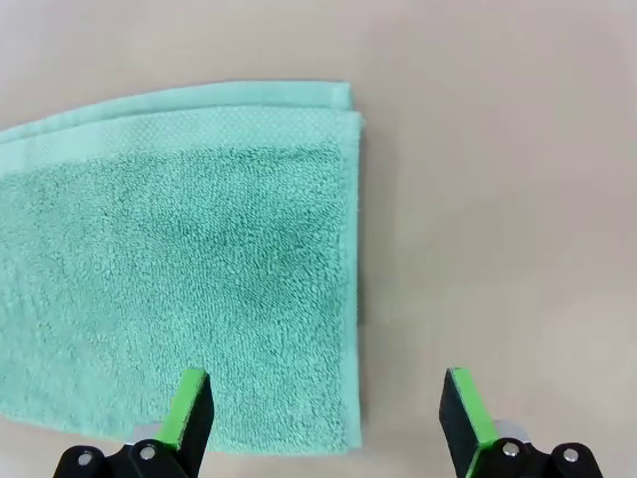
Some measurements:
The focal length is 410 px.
depth of the surface at (193, 228)
(in mm) 179 millimetres
What depth does the camera see the mint towel @ (157, 275) at? (in mm) 186 millimetres
Length of the straight line joining the surface at (624, 263) and the mint towel @ (157, 275)? (in mm) 232 millimetres
